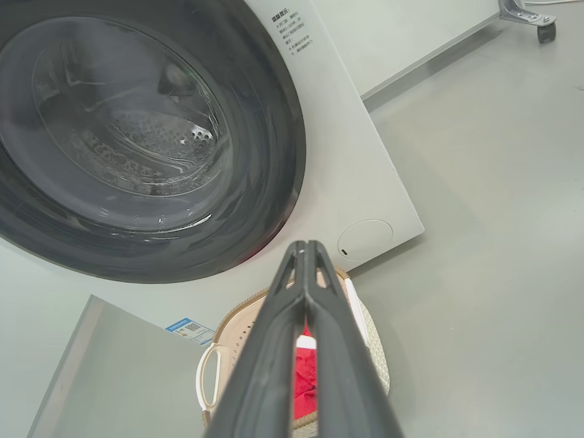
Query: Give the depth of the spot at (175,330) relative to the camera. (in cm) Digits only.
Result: 69.6
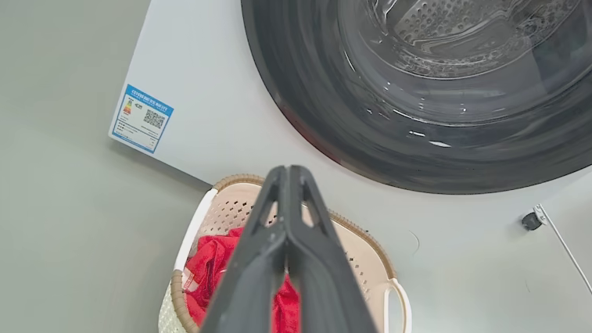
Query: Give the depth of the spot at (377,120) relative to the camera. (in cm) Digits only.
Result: 48.9
